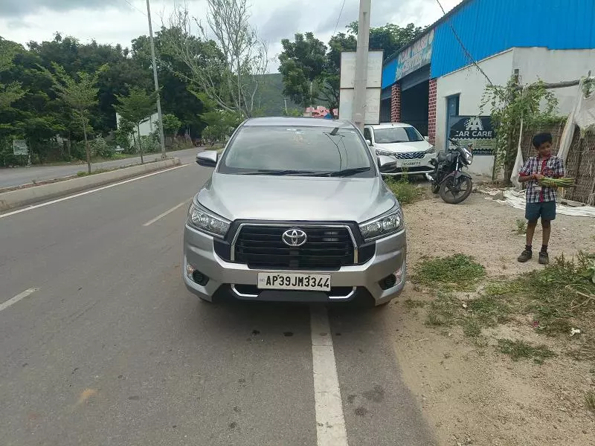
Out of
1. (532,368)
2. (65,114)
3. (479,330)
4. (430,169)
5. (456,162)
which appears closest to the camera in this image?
(532,368)

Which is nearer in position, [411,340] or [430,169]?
[411,340]

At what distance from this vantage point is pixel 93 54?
42531 mm

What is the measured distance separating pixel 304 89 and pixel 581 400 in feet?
110

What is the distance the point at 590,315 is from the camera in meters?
3.83

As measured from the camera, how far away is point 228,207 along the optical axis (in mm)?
3561

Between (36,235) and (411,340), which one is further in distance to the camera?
(36,235)

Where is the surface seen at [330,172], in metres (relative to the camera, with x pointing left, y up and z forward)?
(-0.32, 0.48, 4.34)

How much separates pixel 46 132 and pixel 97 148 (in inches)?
158

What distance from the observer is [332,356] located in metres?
3.40

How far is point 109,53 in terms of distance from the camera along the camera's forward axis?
44.9 m

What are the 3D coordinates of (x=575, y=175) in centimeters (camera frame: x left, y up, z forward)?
(-490, 83, 802)

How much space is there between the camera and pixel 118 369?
3.21m

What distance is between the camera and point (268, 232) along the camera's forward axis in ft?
11.0

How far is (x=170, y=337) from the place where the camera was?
3.71 meters

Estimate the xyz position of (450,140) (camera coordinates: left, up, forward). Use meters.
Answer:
(-3.45, 1.87, 10.27)

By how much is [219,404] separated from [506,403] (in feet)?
5.81

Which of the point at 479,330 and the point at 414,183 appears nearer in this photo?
the point at 479,330

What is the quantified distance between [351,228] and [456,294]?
5.70 ft

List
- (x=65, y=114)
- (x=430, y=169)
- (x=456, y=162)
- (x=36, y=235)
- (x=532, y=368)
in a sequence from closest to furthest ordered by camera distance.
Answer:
1. (x=532, y=368)
2. (x=36, y=235)
3. (x=456, y=162)
4. (x=430, y=169)
5. (x=65, y=114)

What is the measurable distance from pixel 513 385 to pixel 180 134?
2186 inches

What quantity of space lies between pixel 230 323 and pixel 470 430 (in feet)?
6.89

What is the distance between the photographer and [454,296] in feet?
14.5
